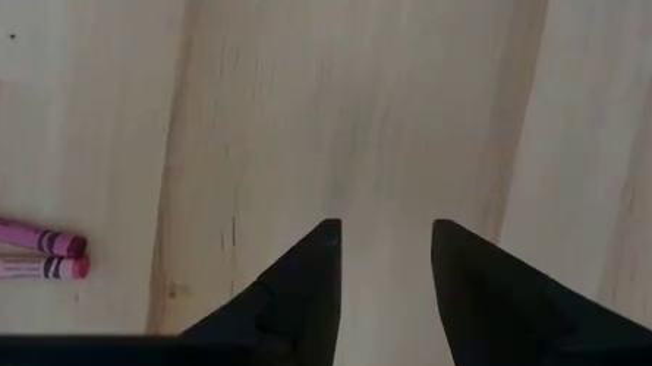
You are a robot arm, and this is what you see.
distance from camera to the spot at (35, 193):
19.7 centimetres
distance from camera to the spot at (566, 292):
6.9 centimetres
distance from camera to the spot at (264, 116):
18.8 centimetres
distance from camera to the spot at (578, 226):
18.9 centimetres
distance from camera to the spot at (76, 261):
19.5 centimetres
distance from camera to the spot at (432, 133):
18.6 centimetres
